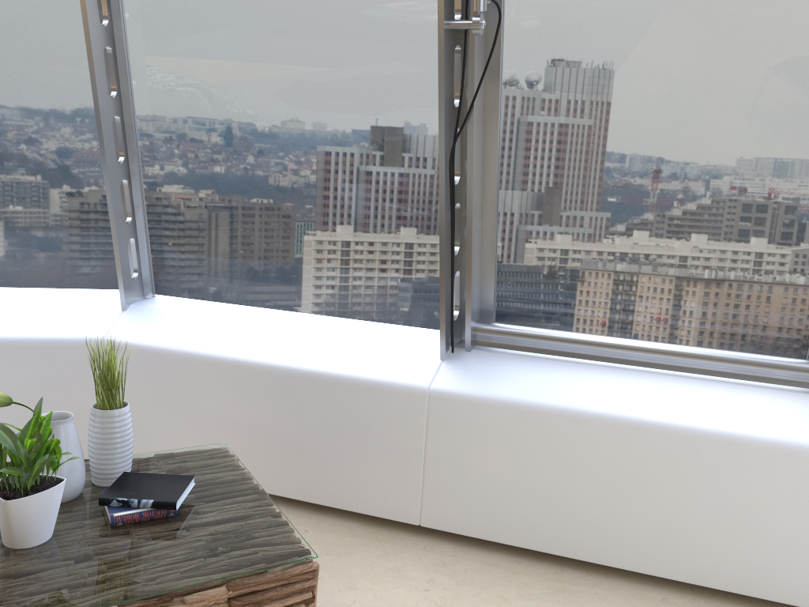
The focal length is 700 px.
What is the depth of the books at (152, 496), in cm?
205.8
